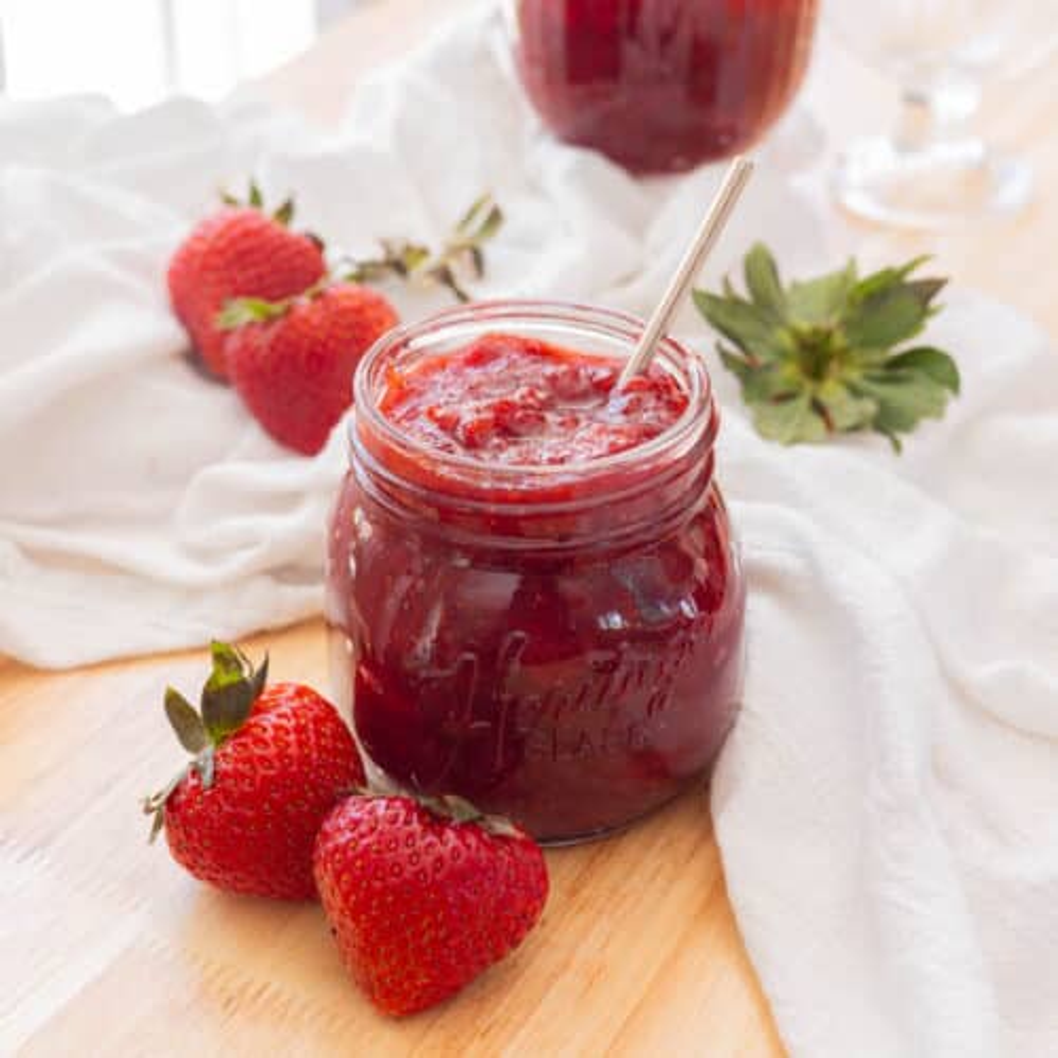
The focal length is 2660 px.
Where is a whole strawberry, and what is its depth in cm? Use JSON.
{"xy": [252, 779], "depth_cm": 50.3}
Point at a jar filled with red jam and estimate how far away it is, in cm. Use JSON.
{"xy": [534, 570], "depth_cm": 50.7}
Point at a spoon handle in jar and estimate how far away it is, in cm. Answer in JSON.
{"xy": [688, 265], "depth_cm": 52.2}
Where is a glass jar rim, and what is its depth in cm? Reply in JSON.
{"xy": [553, 316], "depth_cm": 55.8}
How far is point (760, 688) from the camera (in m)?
0.554
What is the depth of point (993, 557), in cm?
59.1
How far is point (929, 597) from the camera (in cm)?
57.4
